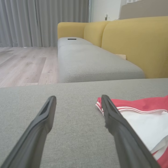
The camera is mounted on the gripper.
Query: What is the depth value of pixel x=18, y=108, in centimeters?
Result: 30.4 cm
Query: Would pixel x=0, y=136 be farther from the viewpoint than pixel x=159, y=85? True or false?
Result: false
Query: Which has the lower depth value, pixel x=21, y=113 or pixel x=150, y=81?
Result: pixel x=21, y=113
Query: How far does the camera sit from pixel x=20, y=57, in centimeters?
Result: 223.8 cm
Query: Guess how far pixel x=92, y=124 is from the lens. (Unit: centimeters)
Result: 26.0 cm
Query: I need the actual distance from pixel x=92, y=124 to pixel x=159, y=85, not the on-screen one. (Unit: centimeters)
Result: 37.1 cm
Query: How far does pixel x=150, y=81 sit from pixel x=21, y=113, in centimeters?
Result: 51.4 cm
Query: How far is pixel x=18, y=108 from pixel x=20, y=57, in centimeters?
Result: 230.1 cm
